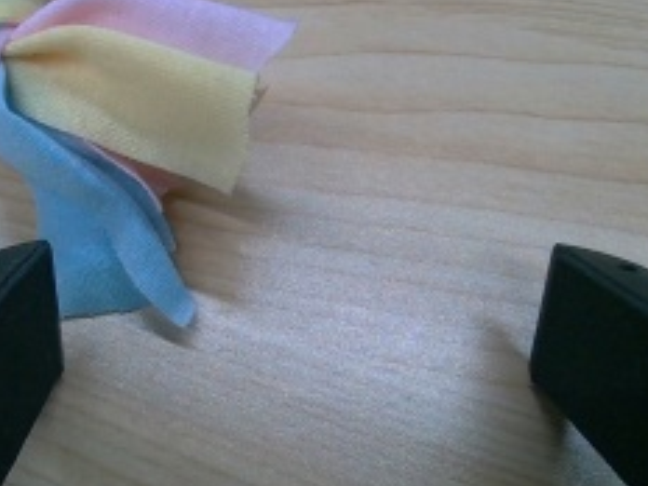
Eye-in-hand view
(1) Please tell me the depth of the spot at column 208, row 26 as seen from the camera. Answer in mm. No need to be exact. Spell it out.
Solution: Eighty-eight millimetres.
(2) The spot at column 174, row 62 is how far from the camera (mm)? No need to be exact. Spell it out.
Solution: Eighty-four millimetres.
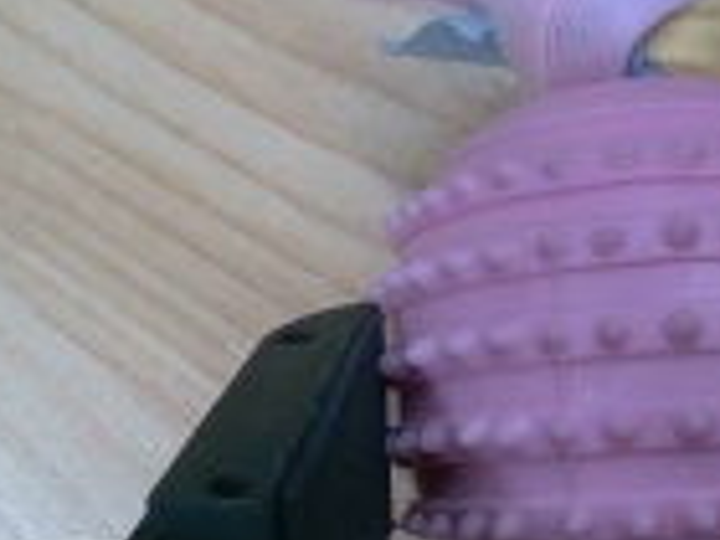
(3) Please tell me the depth of the ball at column 650, row 367 as seen from the camera. Answer in mm. No need to be exact. Spell it out.
Solution: Eighty-five millimetres.
(4) The spot at column 239, row 208 is how far from the camera (mm)? No need to be exact. Spell it out.
Solution: One hundred sixty-nine millimetres.
